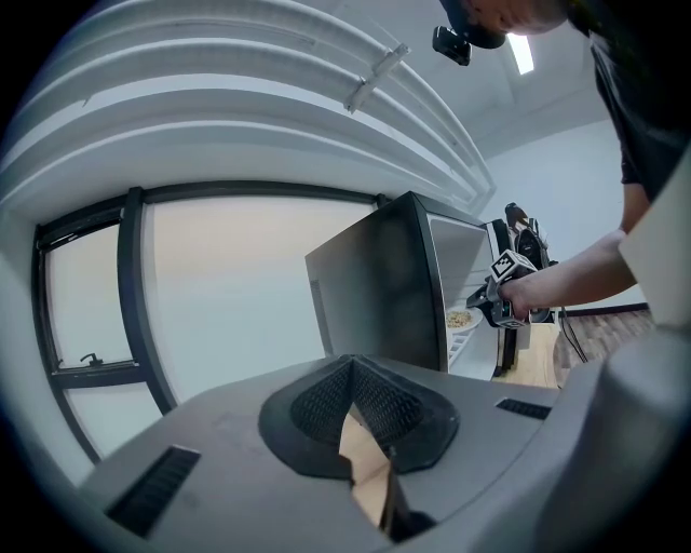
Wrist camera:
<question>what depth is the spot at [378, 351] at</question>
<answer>23.9cm or so.</answer>
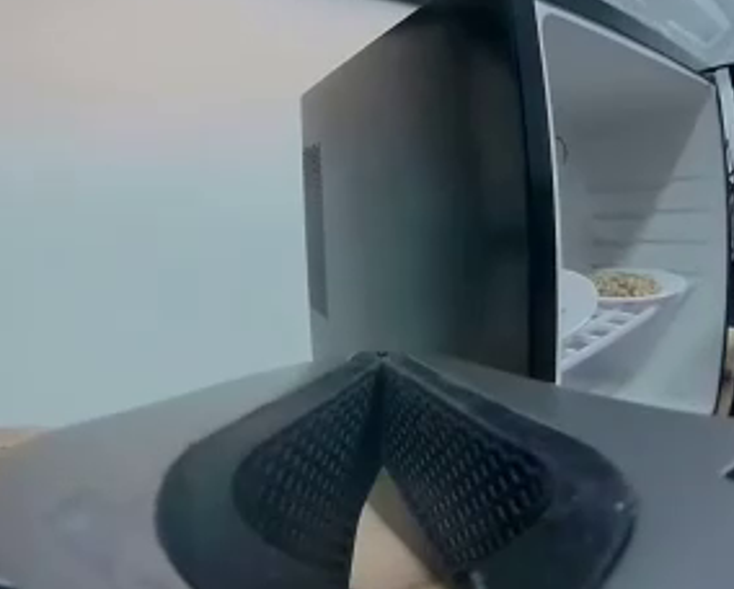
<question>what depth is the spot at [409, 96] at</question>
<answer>24.6cm or so.</answer>
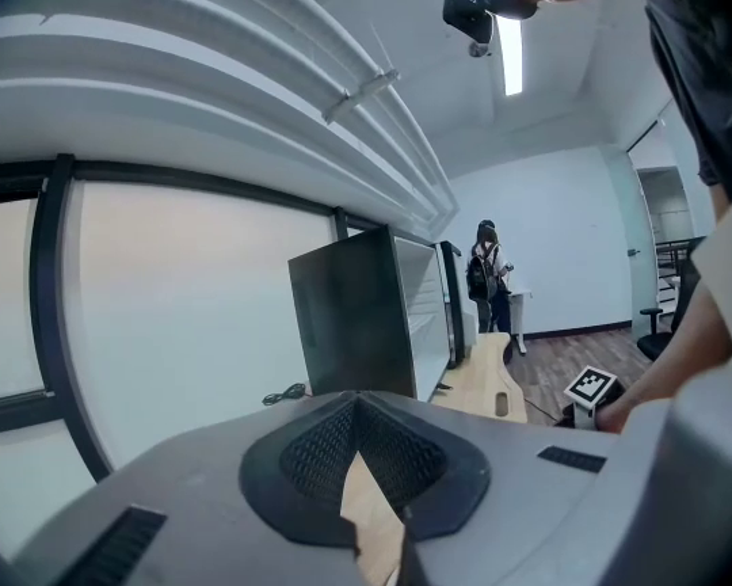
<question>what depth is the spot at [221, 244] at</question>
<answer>84.2cm or so.</answer>
